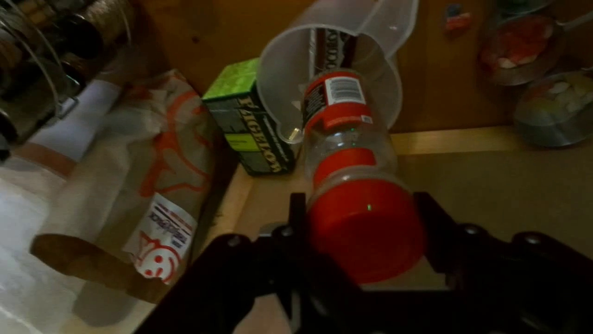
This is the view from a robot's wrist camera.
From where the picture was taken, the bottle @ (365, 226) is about 5.4 inches away.
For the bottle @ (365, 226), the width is 1.7 inches.
